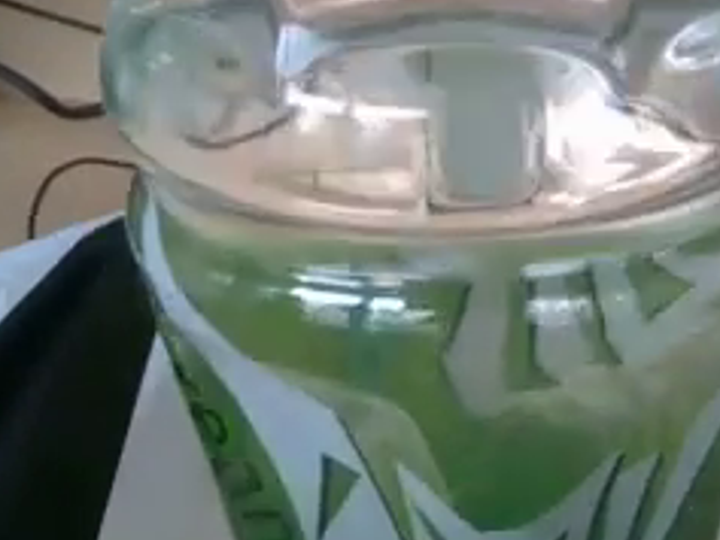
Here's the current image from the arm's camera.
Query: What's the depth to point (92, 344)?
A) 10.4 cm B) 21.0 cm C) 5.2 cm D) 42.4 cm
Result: A)
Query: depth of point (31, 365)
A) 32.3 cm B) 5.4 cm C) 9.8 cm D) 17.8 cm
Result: C)
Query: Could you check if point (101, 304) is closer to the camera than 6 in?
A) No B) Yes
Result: B)
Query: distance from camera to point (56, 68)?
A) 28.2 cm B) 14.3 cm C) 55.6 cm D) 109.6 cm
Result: C)
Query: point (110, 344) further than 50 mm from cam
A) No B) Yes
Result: B)
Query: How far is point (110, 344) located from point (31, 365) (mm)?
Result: 12 mm
